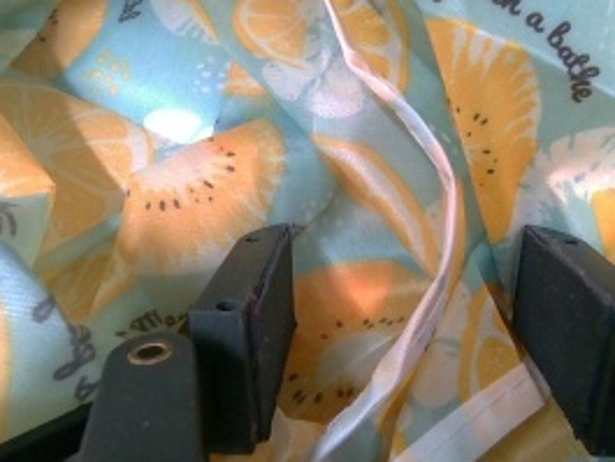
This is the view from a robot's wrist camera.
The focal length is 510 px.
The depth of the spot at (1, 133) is 9.4 cm.
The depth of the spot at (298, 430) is 8.4 cm.
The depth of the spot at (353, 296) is 10.8 cm.
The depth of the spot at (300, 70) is 12.0 cm.
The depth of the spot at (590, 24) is 10.4 cm.
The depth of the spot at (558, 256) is 8.1 cm.
